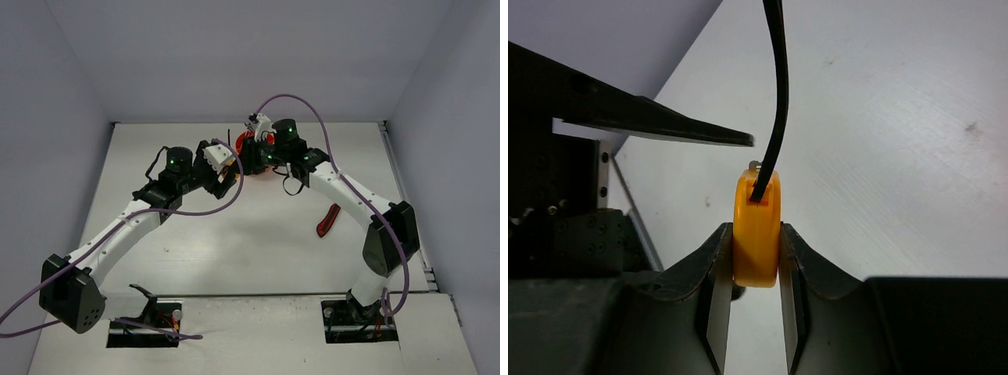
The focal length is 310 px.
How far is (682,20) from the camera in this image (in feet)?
1.982

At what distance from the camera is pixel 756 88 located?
47.8 cm

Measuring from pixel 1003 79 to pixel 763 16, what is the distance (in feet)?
1.161

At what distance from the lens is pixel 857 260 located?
343 mm

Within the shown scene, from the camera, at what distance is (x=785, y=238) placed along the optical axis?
11.8 cm

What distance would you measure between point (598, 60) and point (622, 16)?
9.3 cm

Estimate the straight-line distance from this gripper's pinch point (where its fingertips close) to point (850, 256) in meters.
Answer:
0.234

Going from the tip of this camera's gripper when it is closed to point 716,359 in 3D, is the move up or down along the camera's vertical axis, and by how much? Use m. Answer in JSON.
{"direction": "down", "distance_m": 0.028}

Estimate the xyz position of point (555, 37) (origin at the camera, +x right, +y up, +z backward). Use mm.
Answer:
(-340, 252, -516)

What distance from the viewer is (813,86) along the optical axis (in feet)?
1.377

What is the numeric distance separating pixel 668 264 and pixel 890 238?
35.2cm

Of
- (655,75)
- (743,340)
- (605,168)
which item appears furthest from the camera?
(655,75)

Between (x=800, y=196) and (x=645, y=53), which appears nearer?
(x=800, y=196)

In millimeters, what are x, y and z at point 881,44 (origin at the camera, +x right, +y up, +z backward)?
(155, 174, -376)

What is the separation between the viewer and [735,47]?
524mm

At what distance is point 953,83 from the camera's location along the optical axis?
32.2 cm

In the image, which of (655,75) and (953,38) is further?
(655,75)

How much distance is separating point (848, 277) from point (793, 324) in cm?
2.0

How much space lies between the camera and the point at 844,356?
4.6 centimetres

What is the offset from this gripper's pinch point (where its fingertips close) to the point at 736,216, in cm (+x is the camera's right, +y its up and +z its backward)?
(-0.8, 0.8, 1.9)

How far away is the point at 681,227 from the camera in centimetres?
51.3

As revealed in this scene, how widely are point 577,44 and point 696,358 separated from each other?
631mm

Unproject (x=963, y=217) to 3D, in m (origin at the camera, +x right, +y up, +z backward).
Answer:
(0.201, -0.030, -0.294)

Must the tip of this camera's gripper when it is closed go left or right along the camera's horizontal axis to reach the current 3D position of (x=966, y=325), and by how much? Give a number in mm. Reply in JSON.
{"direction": "right", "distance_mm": 21}

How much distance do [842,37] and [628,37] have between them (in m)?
0.399

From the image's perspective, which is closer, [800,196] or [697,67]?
[800,196]

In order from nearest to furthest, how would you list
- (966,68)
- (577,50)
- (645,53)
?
(966,68) → (577,50) → (645,53)
